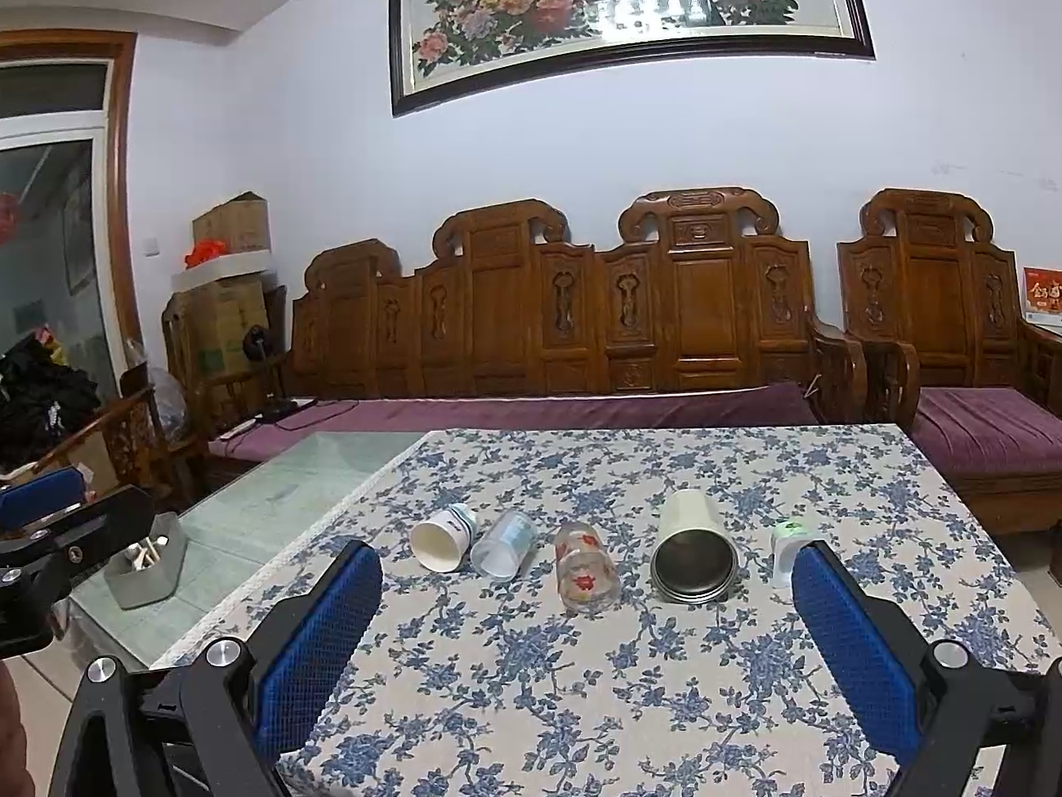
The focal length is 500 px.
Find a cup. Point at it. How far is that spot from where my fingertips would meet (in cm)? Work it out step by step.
Where the fingertips would meet: at (590, 545), depth ≈ 12.9 cm
Cup: at (441, 539), depth ≈ 58.7 cm
Forward = object depth − fingertip depth = 58.7 − 12.9 = 45.8 cm
Right of the fingertips ≈ -17.9 cm
Down from the fingertips ≈ 12.7 cm
Straight-line distance = √(forward² + right² + down²) = √(45.8² + (-17.9)² + 12.7²) = 50.8 cm
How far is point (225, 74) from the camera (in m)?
1.81
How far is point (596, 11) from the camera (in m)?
1.40
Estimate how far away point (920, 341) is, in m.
1.37
